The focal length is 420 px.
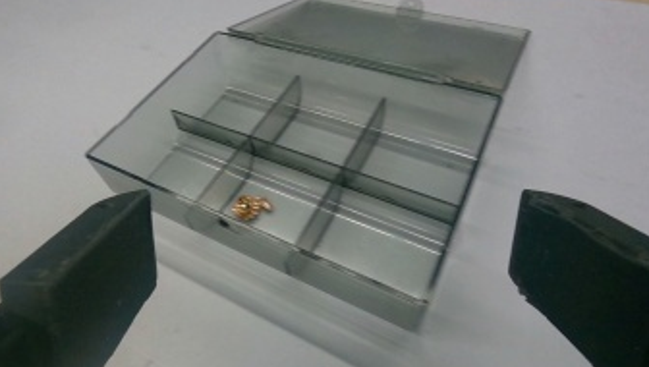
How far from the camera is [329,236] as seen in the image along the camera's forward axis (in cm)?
22.2

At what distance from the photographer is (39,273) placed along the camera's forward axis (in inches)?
2.29

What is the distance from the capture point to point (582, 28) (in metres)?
0.330

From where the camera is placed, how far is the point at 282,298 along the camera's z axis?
20.6 cm

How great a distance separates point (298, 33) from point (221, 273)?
206 mm

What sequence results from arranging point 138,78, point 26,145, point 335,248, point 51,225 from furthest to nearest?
point 138,78 → point 26,145 → point 51,225 → point 335,248

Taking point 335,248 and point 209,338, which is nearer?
point 209,338

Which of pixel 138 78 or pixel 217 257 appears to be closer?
pixel 217 257

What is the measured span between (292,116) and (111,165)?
11.8cm

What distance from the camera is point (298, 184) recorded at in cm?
24.4

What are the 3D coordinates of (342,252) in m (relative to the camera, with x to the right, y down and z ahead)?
(0.009, 0.035, 0.217)

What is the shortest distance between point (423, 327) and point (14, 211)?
24.9 centimetres

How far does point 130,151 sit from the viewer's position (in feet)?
0.774

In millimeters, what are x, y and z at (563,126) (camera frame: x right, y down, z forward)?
(146, -35, 268)

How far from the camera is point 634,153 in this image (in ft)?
0.829

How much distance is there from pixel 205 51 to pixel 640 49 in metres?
0.301

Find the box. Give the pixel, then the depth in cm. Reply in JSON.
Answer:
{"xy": [310, 174], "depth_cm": 24.2}

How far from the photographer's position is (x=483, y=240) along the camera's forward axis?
8.73 inches
